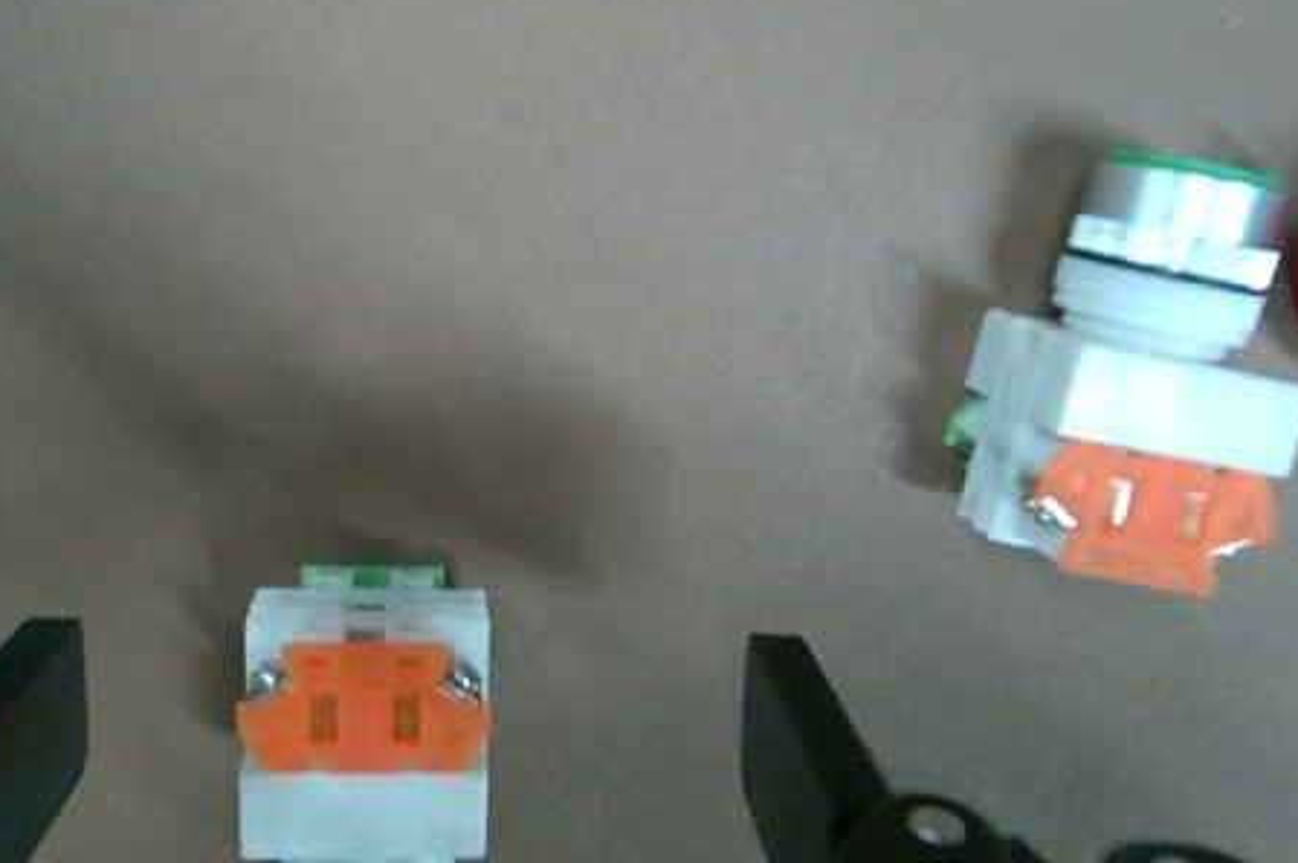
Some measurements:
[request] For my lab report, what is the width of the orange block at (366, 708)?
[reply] 18 millimetres.
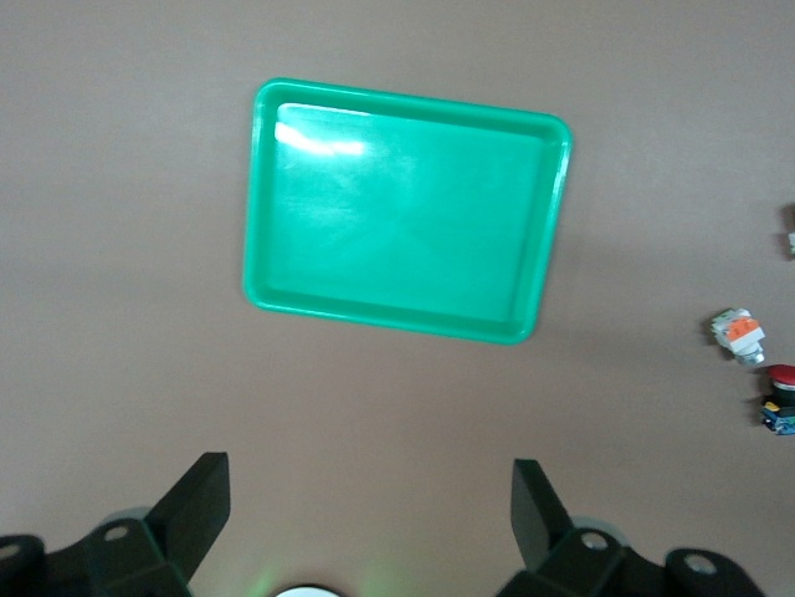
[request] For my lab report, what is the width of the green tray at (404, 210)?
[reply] 335 millimetres.
